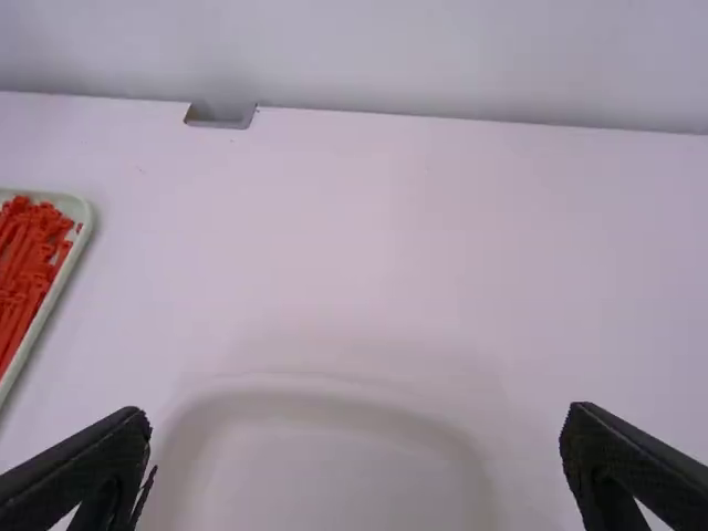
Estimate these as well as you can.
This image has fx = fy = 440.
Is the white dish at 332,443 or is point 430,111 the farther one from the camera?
point 430,111

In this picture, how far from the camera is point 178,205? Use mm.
~354 mm

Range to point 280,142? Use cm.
~38.4 cm

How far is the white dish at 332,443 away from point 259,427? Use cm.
~4.5 cm

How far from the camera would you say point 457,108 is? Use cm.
~39.9 cm

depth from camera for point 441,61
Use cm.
~36.3 cm

